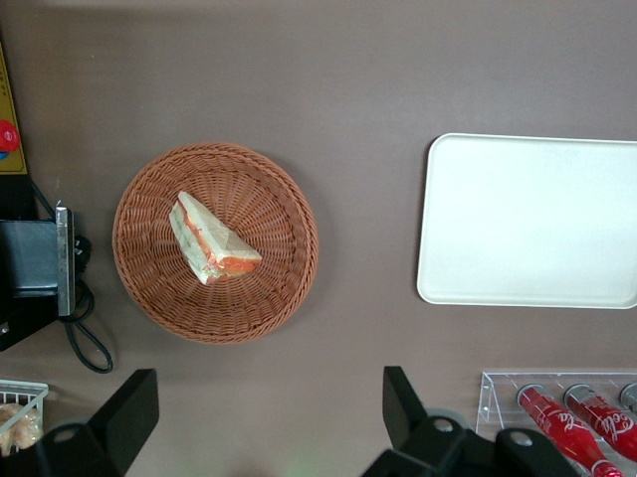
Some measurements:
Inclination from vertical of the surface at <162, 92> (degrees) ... 90°
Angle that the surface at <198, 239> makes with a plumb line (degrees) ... 46°
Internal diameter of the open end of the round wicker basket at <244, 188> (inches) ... 10.8 inches
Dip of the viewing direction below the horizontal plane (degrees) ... 79°
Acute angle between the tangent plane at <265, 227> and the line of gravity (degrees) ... 87°
